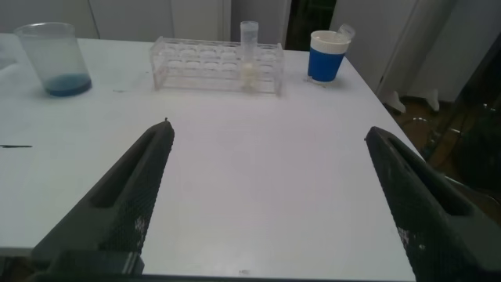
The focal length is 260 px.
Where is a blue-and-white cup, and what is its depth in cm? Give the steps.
Location: (329, 44)
Endpoints: (327, 81), (331, 31)
Apparent size = √((331 - 327)² + (81 - 31)²) = 50 px
Real size ≈ 10.0 cm
Depth = focal length · real size / apparent size = 260 · 10.0 / 50 = 52.0 cm
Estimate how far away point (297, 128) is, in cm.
41.1
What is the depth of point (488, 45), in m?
1.620
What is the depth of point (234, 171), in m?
0.332
